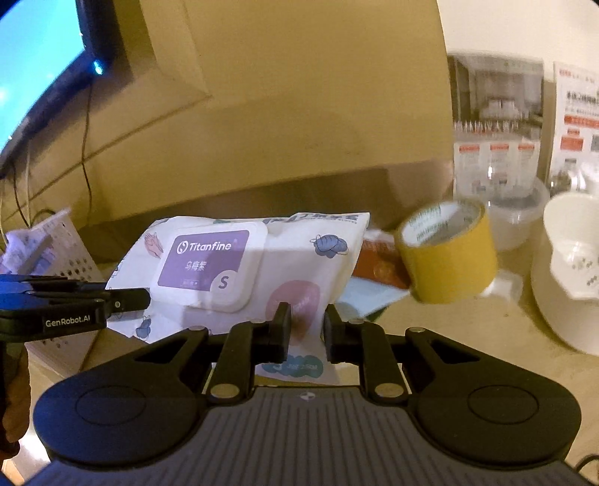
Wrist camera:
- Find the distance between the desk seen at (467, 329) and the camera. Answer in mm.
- I'd estimate 213 mm.
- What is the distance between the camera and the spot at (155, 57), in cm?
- Looks like 24.6 cm.
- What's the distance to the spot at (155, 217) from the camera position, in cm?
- Roughly 39.3 cm from the viewpoint.
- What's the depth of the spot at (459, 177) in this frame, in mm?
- 322 mm or so.
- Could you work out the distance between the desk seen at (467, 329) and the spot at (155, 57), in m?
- They're about 0.444 m apart.
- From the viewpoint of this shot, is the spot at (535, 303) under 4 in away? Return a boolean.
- False
